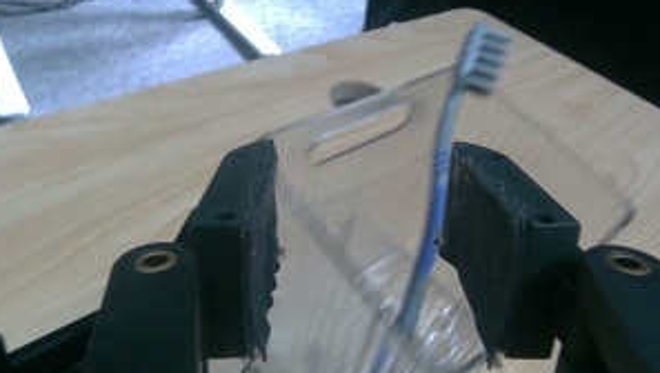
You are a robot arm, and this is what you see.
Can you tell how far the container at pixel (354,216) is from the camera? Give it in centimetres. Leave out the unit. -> 22.7
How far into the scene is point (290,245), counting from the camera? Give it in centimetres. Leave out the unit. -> 15.7
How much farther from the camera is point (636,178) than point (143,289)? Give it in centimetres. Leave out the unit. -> 30.4
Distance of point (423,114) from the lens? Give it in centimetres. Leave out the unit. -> 21.0
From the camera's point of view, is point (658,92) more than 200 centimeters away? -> no
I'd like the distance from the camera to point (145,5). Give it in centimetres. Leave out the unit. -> 164.4
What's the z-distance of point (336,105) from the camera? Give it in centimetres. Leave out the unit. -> 37.6
